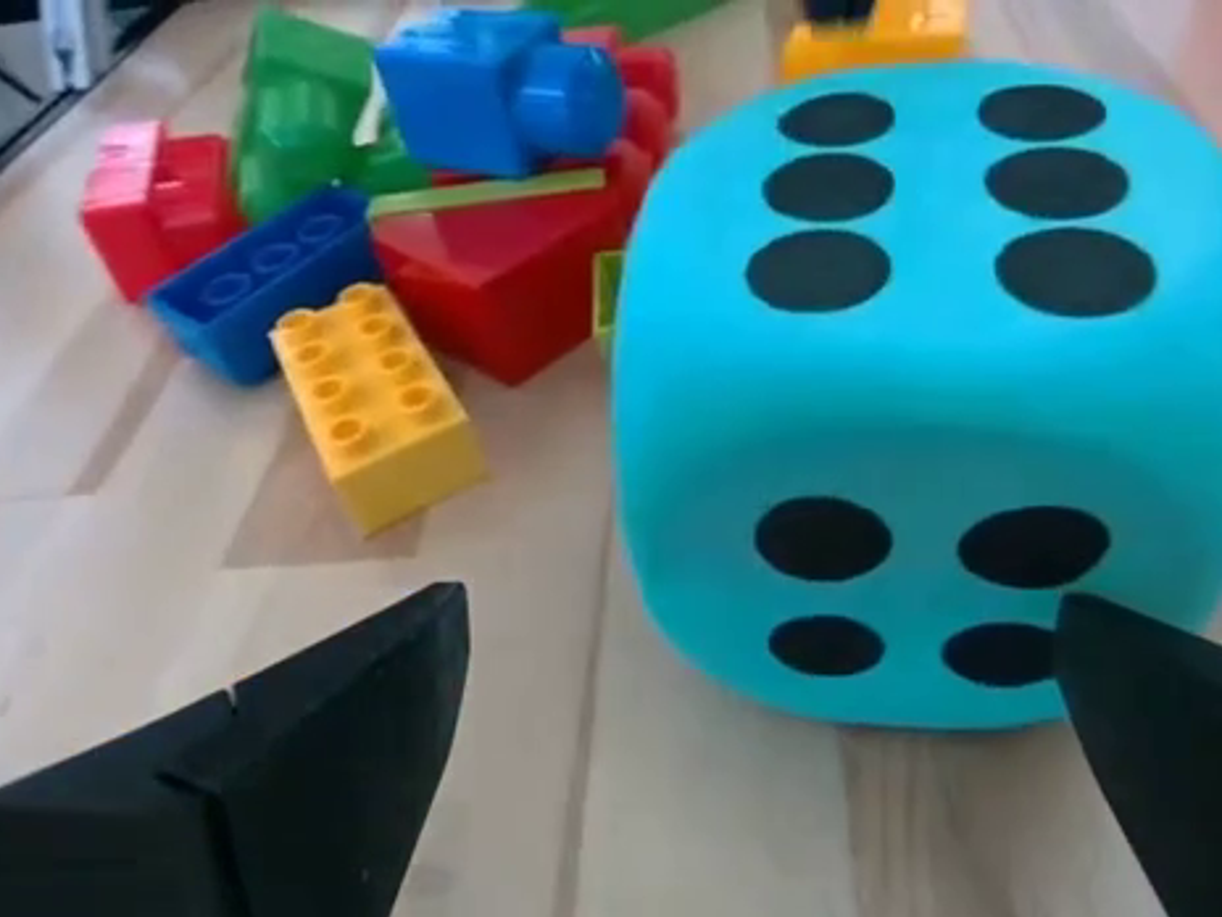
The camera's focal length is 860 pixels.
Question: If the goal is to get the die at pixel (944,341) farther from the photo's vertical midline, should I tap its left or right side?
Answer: Left.

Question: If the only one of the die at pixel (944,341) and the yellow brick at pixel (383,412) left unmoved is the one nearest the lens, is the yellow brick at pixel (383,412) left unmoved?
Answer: No.

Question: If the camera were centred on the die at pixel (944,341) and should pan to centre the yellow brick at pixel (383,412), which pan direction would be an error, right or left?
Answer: Right.

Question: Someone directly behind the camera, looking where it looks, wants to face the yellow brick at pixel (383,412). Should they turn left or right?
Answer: Left.

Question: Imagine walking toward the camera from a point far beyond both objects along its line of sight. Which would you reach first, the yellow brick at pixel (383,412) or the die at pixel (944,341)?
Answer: The yellow brick.

